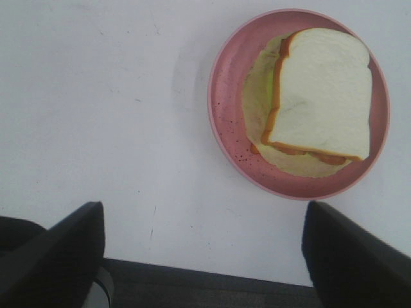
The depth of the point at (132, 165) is 34 cm.
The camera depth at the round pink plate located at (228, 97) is 36 cm.
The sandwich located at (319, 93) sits 33 cm from the camera.
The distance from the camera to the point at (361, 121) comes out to 33 cm.
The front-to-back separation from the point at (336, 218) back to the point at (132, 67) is 25 cm.
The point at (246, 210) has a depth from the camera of 35 cm.
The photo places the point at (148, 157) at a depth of 34 cm.
